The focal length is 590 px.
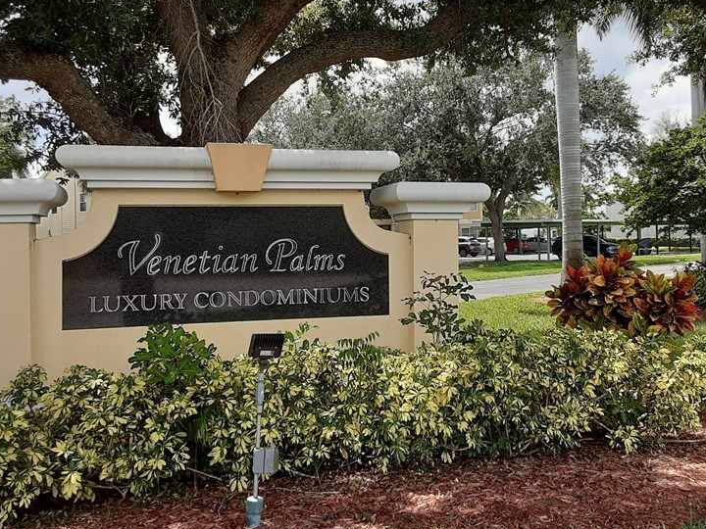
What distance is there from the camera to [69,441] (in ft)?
12.0

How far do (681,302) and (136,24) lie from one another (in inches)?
268

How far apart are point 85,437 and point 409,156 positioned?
2197 centimetres

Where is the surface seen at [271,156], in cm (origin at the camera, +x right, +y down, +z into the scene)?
(-70, -94, 509)

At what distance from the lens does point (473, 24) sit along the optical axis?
292 inches

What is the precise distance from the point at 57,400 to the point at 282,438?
1411 millimetres

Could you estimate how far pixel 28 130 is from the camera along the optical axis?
30.1 feet

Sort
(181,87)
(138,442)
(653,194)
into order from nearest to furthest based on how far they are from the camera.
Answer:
(138,442) → (181,87) → (653,194)

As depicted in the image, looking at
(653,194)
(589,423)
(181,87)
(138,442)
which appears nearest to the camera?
(138,442)

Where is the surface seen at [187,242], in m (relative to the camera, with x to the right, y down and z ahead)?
(-1.40, -0.19, 5.13)

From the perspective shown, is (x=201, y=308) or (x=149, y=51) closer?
(x=201, y=308)

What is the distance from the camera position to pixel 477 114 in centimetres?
2483

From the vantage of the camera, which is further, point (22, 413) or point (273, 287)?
point (273, 287)

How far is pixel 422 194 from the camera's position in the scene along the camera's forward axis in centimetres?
543

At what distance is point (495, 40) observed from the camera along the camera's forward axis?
7863mm

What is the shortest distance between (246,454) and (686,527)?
2.58 meters

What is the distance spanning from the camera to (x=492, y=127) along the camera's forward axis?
82.6ft

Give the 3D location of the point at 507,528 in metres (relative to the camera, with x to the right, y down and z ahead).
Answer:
(0.87, 1.47, 3.26)

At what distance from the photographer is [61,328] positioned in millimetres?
4962

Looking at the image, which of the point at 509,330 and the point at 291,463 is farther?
the point at 509,330

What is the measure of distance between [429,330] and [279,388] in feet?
4.83

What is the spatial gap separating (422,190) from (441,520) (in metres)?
2.99

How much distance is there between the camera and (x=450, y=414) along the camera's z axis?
4109 millimetres
